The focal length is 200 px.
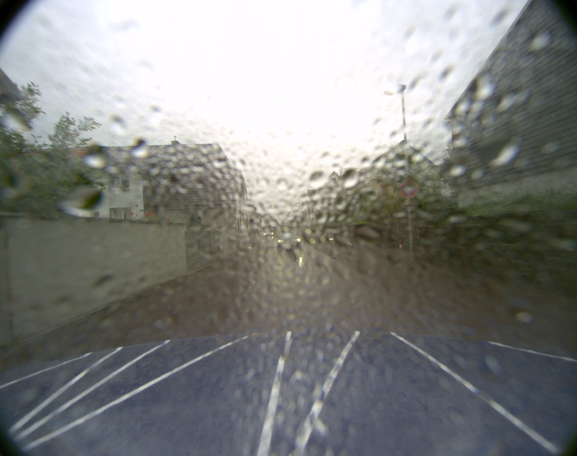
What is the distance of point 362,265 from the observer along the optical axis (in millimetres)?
7994

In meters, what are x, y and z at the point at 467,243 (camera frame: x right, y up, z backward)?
(4.64, -0.34, -5.29)

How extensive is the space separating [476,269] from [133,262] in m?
8.30

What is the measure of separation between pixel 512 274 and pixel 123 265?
8.29 meters

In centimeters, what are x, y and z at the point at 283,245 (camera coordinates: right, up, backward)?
(-43, -107, -1437)

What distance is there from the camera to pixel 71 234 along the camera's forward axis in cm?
355

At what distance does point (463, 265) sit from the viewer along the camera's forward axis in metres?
5.38

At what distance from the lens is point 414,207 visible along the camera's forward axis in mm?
12425

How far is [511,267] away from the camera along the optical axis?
164 inches

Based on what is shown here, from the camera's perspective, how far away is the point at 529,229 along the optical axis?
3909 mm

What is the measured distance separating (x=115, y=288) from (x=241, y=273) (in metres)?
4.05

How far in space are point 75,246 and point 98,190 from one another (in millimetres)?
2278

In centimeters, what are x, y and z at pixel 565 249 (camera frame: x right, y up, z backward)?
(460, -33, -338)

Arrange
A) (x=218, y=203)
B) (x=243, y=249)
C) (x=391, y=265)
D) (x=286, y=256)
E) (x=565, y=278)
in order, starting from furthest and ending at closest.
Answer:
(x=243, y=249) → (x=218, y=203) → (x=286, y=256) → (x=391, y=265) → (x=565, y=278)

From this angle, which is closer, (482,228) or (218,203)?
(482,228)

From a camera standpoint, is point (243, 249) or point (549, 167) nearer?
point (549, 167)

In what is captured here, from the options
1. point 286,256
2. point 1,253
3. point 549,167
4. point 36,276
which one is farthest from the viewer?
point 286,256

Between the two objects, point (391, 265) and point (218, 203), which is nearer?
point (391, 265)

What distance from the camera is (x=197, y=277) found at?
7.34 metres

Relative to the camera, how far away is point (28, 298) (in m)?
2.92

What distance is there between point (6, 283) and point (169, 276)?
3.66 meters

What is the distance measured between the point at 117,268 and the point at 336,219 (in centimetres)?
1807

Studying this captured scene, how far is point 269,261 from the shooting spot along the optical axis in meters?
10.6
